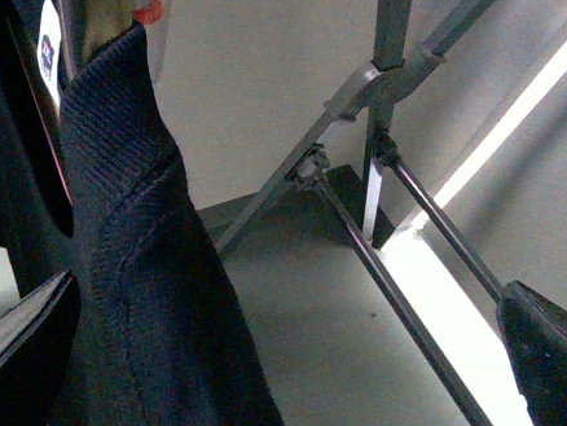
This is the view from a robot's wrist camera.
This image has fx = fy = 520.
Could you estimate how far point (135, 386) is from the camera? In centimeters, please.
8.6 centimeters

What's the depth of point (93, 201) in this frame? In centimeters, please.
8.6 centimeters

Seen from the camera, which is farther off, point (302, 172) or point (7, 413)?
Point (302, 172)

